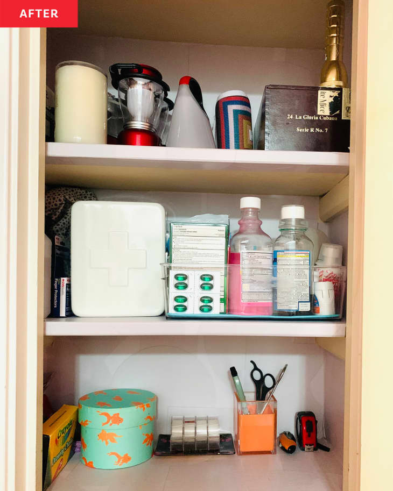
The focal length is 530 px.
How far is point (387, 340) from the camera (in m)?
0.777
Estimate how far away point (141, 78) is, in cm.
91.3
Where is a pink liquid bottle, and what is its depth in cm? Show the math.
Location: (251, 264)
Opposite edges: (250, 197), (251, 314)
Span in the image = sqrt((251 - 250)^2 + (314 - 197)^2) = 117 px
Physical span ≈ 19.2 cm
Distance = focal length * physical span / span in the image = 530 * 19.2 / 117 = 87.0 cm
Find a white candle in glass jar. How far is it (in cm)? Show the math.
Location: (80, 103)
Opposite edges: (78, 61), (82, 142)
Span in the image = sqrt((82 - 78)^2 + (142 - 61)^2) = 81 px
Physical span ≈ 13.2 cm
Distance = focal length * physical span / span in the image = 530 * 13.2 / 81 = 86.4 cm
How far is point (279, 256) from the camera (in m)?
0.874
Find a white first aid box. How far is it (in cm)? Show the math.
Location: (117, 258)
Opposite edges: (116, 315), (117, 202)
Span in the image = sqrt((117 - 116)^2 + (315 - 202)^2) = 113 px
Physical span ≈ 19.4 cm
Distance = focal length * physical span / span in the image = 530 * 19.4 / 113 = 91.0 cm
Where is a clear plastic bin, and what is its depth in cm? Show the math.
Location: (248, 292)
Opposite edges: (164, 290), (343, 293)
Span in the image = sqrt((343 - 164)^2 + (293 - 290)^2) = 179 px
Physical span ≈ 29.2 cm
Distance = focal length * physical span / span in the image = 530 * 29.2 / 179 = 86.5 cm
